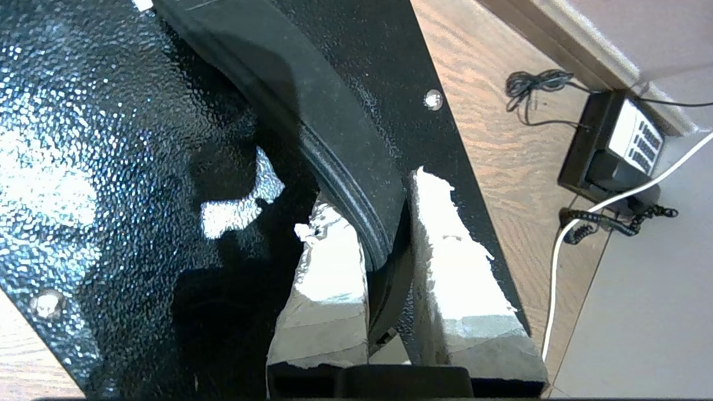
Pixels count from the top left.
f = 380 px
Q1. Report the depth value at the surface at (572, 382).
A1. 744 millimetres

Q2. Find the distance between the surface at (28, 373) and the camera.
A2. 335 millimetres

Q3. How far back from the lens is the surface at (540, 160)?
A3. 622 millimetres

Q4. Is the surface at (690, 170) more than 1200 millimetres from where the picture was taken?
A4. No

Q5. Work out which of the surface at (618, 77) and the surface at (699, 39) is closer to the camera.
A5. The surface at (699, 39)

